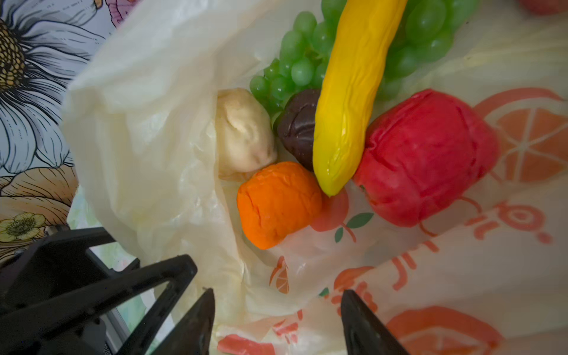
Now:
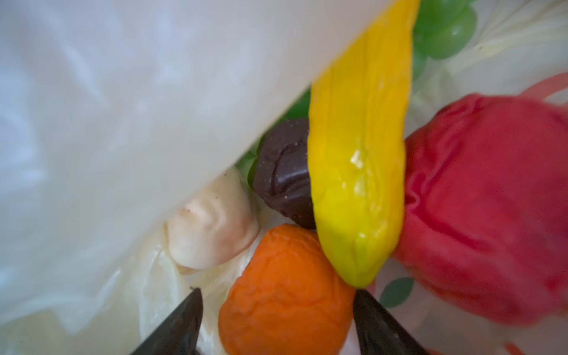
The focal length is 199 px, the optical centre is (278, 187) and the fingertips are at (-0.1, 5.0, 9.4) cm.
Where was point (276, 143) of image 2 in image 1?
[300, 102]
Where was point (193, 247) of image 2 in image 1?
[235, 153]
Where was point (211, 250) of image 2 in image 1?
[247, 157]
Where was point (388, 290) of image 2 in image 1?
[355, 218]
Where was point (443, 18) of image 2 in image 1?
[425, 33]
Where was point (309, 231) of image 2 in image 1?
[305, 167]
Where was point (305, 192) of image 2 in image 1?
[310, 136]
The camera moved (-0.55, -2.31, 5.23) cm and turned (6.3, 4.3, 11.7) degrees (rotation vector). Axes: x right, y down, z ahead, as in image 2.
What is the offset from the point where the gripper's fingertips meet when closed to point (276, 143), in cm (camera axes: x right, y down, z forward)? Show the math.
Same point in image 1: (300, 102)
Lens distortion: small, but non-square pixels can throw off triangulation
Depth by eye ≈ 10.0 cm
Right of the camera = (x − centre x) × depth ÷ focal length = (276 − 278) × 10.0 ÷ 199 = -0.1 cm
Down from the camera = (y − centre y) × depth ÷ focal length = (143 − 187) × 10.0 ÷ 199 = -2.2 cm
Offset = (right, down, depth) − fingertips = (-0.1, -2.2, 10.0) − (-0.1, 5.0, 9.4) = (0.0, -7.2, 0.6) cm
Between the fingers? no
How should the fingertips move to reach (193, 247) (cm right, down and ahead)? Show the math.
Same point in image 1: (235, 153)
Lens distortion: small, but non-square pixels can throw off triangulation
Depth by eye ≈ 10.5 cm
Right of the camera ≈ -4.4 cm
Down from the camera ≈ 2.9 cm
Offset = (right, down, depth) − fingertips = (-4.4, 2.9, 10.5) − (-0.1, 5.0, 9.4) = (-4.3, -2.1, 1.1) cm
Between the fingers? no
